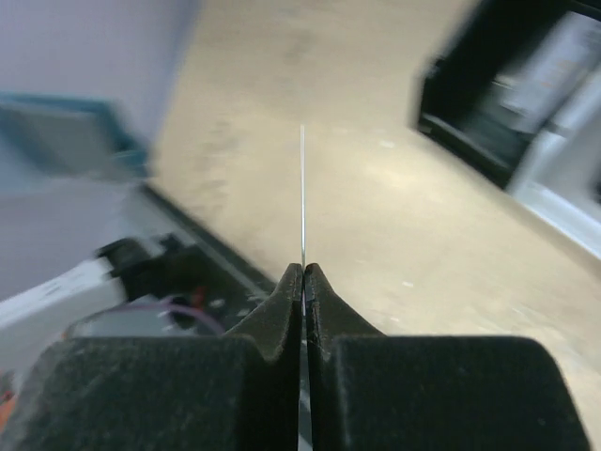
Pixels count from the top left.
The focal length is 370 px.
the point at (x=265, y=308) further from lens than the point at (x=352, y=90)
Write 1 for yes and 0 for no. 0
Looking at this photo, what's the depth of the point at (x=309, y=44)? roughly 51.9 centimeters
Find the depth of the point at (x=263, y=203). roughly 55.3 centimeters
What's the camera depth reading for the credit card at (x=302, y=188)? roughly 50.3 centimeters
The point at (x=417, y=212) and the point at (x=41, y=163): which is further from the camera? the point at (x=417, y=212)
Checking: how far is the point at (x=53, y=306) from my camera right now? roughly 45.2 centimeters
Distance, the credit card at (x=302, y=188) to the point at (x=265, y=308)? roughly 41.5 centimeters
